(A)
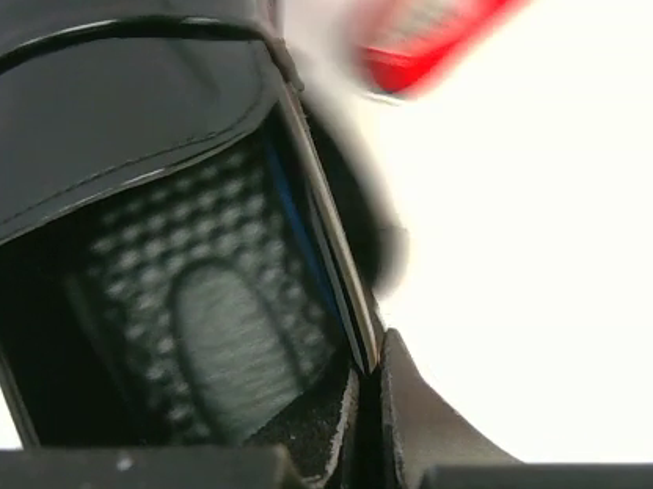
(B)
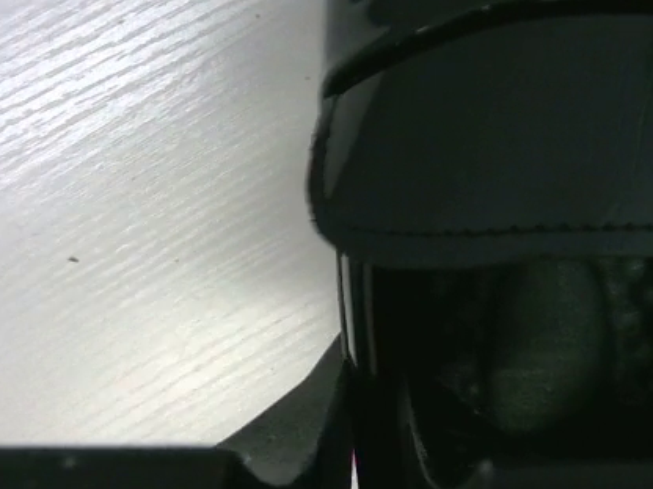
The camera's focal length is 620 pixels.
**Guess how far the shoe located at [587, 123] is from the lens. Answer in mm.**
90

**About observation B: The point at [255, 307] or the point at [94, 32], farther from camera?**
point at [255, 307]

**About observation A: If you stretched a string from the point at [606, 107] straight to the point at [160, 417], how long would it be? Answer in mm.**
349

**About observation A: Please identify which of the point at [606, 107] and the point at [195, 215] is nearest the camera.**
point at [195, 215]

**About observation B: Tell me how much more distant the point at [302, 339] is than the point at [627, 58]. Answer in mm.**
97

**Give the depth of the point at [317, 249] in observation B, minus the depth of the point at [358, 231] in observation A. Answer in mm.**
-120

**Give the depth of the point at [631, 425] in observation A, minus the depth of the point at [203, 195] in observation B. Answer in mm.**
226

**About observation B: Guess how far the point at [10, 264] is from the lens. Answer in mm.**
173

